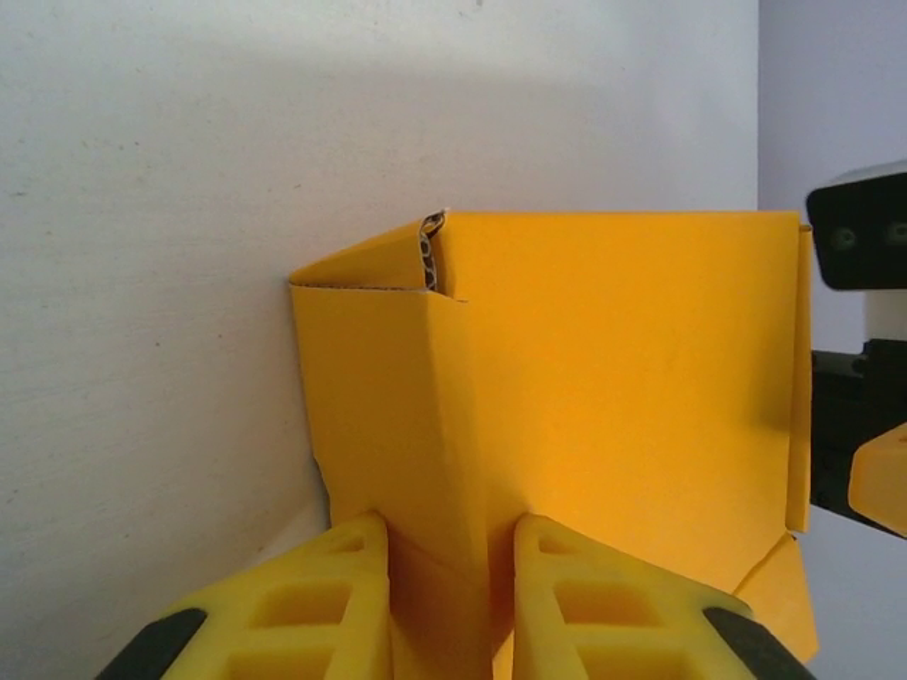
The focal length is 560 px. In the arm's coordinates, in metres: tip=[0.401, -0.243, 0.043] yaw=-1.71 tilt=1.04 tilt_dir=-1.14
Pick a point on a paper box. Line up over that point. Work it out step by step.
Paper box: pixel (590, 371)
Spot straight below the gripper: (346, 518)
Offset right in the picture ≈ 0.020 m
Offset up in the picture ≈ 0.028 m
Picture right, in the arm's axes = (cos(yaw), sin(yaw)) = (cos(-1.71), sin(-1.71)) = (-0.139, -0.990)
Picture up, in the arm's axes = (-sin(yaw), cos(yaw)) = (0.990, -0.139)
Move = offset right × picture right + offset up × picture up = 0.020 × (-0.139, -0.990) + 0.028 × (0.990, -0.139) = (0.025, -0.024) m
New position = tip + move = (0.401, -0.243) + (0.025, -0.024) = (0.426, -0.267) m
Length of the move = √(0.025² + (-0.024)²) = 0.035 m
Lined up to begin with (within 0.02 m)? 0.035 ≥ 0.02, so no
